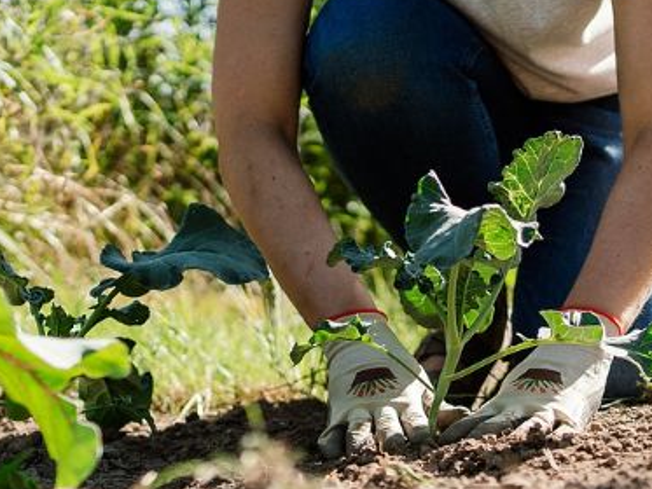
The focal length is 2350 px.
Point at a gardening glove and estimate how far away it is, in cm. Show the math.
Pixel: (544, 393)
Endpoints: (444, 440), (617, 353)
Span in the image = sqrt((617 - 444)^2 + (440 - 353)^2) = 194 px
Actual span: about 17.2 cm
Depth = focal length * actual span / span in the image = 2350 * 17.2 / 194 = 208.4 cm
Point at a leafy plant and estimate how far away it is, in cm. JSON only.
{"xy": [481, 268], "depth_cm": 201.5}
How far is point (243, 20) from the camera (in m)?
2.295
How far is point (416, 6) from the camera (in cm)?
240.5
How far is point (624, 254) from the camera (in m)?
2.150
